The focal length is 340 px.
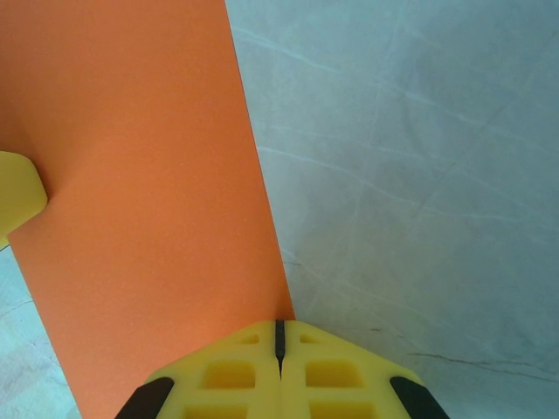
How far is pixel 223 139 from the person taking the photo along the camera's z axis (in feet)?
0.264

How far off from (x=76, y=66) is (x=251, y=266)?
0.222ft

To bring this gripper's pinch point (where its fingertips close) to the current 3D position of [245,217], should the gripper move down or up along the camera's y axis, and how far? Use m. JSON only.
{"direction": "up", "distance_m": 0.033}

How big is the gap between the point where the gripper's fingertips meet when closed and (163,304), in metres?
0.036

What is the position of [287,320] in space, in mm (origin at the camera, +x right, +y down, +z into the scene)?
(3, 28, 89)

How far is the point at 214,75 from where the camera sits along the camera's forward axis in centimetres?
7.7

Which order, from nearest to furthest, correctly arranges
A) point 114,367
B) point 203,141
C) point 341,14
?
point 341,14 → point 203,141 → point 114,367

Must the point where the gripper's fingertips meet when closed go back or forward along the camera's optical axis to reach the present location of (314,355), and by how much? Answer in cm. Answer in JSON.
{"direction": "back", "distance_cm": 2.2}

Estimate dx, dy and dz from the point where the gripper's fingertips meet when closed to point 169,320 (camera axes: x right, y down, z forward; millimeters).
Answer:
(-33, -2, 9)

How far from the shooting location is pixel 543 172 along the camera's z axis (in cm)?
5.5

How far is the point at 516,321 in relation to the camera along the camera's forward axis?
6.4 cm

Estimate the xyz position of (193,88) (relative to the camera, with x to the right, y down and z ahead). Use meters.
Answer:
(-0.019, -0.028, 0.079)

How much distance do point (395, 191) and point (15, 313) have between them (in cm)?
21.9

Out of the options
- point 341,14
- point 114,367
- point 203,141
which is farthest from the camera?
point 114,367

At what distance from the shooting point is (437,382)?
3.00 inches

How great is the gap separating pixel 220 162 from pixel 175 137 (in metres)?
0.013

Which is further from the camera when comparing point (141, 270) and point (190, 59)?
point (141, 270)

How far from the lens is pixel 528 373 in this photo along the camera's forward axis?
66 millimetres

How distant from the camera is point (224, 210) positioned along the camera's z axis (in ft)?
0.282

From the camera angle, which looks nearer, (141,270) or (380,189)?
(380,189)

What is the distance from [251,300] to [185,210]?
3.0 cm

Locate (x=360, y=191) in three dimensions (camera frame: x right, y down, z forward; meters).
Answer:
(0.017, -0.004, 0.071)

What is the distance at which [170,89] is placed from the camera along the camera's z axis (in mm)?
80

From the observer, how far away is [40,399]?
218 millimetres

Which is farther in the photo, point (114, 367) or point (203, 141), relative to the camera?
point (114, 367)

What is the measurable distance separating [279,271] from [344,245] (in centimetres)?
1.9

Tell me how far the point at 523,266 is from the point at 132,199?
0.090 m
